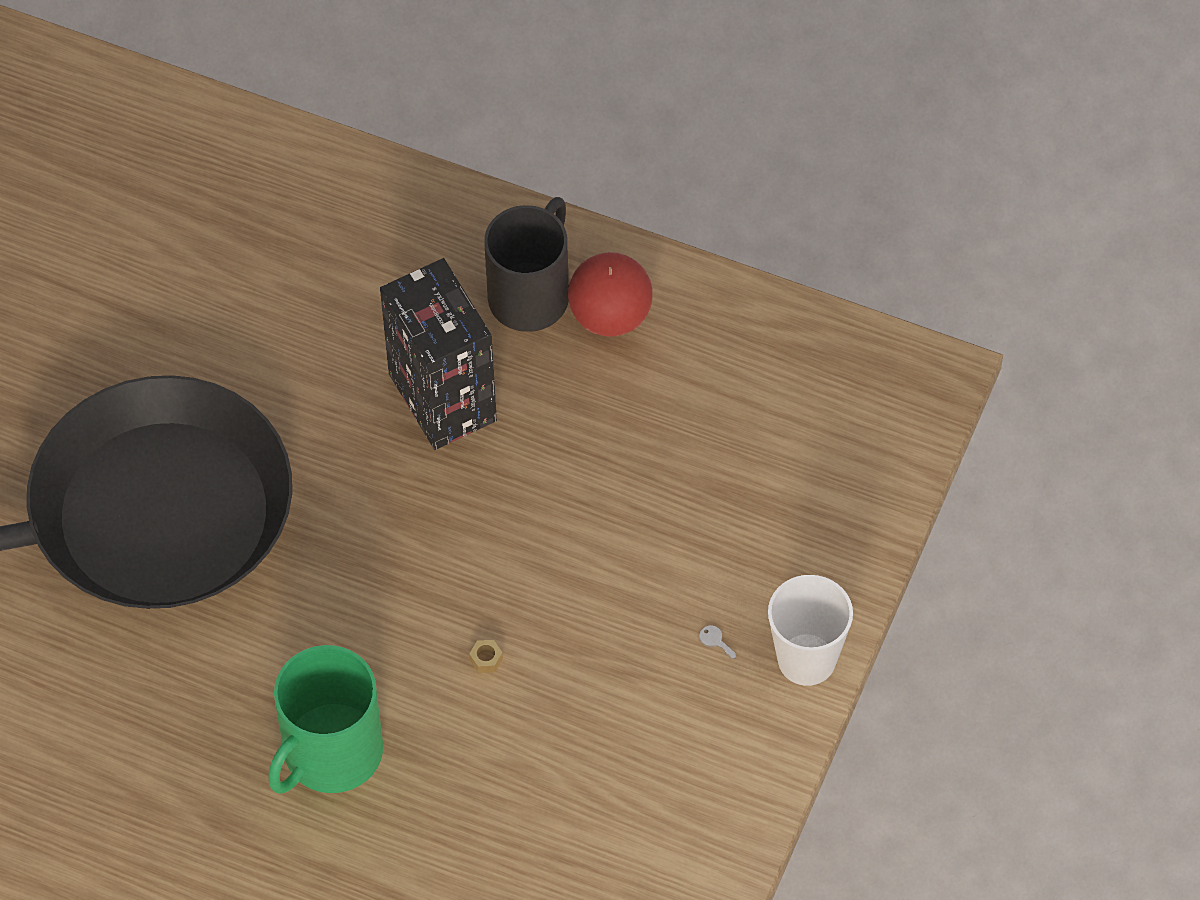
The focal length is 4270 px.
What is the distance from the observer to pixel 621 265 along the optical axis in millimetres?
3926

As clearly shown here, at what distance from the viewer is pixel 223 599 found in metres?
3.840

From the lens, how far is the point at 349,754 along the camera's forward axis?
12.095ft

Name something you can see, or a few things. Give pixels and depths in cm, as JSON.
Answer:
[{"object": "key", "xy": [715, 640], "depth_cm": 381.2}, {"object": "nut", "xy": [482, 648], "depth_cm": 380.5}]

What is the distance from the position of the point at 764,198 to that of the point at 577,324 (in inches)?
41.25

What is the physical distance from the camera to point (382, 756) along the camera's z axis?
3762mm

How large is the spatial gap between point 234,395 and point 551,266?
0.312 metres

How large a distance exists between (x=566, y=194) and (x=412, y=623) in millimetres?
1259

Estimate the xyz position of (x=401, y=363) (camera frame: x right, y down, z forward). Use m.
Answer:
(-0.180, -0.079, 3.877)

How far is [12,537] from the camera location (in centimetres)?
382.0

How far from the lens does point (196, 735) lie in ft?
12.382

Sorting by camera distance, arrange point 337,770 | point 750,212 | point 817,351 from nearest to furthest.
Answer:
point 337,770
point 817,351
point 750,212

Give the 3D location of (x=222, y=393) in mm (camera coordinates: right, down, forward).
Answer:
(-345, -52, 3896)

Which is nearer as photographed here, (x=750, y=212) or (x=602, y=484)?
(x=602, y=484)

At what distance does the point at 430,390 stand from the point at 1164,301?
53.69 inches

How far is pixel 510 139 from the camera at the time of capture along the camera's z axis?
5.032 m

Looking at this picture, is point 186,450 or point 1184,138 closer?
point 186,450

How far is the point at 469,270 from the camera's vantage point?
4.008 metres
